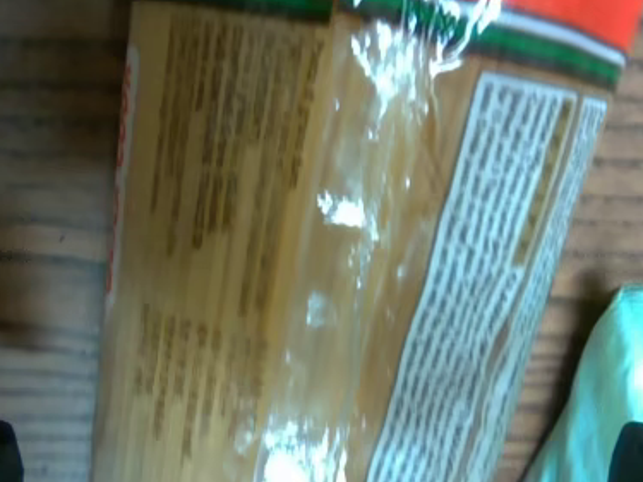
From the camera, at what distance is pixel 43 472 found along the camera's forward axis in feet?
0.39

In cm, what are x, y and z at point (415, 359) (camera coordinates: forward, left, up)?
(8.5, -1.4, -1.8)

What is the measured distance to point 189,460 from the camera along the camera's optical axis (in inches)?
3.39

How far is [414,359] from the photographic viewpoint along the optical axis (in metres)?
0.08

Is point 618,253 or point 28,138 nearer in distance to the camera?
point 28,138

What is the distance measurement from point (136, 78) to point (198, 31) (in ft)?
0.04

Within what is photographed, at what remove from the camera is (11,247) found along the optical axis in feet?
0.34

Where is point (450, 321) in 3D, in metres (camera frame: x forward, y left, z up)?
(0.085, -0.019, -0.012)

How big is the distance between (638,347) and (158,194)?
0.364 feet

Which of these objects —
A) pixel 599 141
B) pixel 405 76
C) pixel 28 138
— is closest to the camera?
pixel 405 76

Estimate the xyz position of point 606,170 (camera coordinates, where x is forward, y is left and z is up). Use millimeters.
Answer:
(129, -65, 16)

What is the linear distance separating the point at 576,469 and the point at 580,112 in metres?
0.10

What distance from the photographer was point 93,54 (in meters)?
0.10

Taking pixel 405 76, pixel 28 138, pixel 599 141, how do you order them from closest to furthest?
pixel 405 76 → pixel 28 138 → pixel 599 141

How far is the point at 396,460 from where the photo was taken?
0.09m

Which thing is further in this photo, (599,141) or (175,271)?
(599,141)

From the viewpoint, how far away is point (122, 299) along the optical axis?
8.5cm

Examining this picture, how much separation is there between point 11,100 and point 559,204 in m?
0.09

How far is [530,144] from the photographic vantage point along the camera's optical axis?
79 mm

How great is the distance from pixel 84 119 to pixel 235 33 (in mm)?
46

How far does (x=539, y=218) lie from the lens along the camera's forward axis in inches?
3.35

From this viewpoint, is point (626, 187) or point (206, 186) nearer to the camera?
point (206, 186)

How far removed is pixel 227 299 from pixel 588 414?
0.10 m
